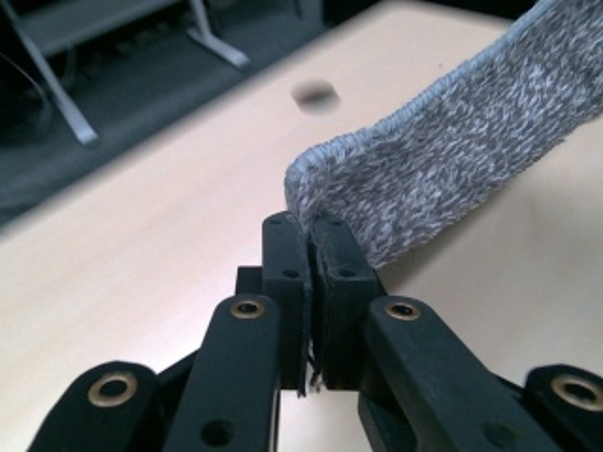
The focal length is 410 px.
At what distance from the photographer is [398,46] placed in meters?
0.54

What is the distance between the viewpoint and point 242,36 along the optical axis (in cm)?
214.2

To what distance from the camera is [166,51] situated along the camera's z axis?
2.12 m

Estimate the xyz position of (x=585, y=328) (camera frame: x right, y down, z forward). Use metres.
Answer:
(0.178, 0.065, 0.272)

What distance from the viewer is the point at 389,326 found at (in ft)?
0.23

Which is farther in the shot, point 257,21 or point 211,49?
point 257,21

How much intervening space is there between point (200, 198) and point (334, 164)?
30.2cm

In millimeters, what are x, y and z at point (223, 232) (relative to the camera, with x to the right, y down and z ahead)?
(-70, 6, 358)

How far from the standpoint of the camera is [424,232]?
141mm

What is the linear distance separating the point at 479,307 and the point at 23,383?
1.081 feet

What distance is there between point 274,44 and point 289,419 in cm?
208.0

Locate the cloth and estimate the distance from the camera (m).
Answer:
(470, 142), 0.139 m

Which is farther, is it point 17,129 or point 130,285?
point 17,129

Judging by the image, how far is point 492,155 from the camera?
145 mm

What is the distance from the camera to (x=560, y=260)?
1.003 feet

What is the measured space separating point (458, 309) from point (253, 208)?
0.19 meters

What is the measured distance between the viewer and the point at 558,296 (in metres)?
0.29

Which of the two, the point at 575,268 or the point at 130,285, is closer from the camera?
the point at 575,268
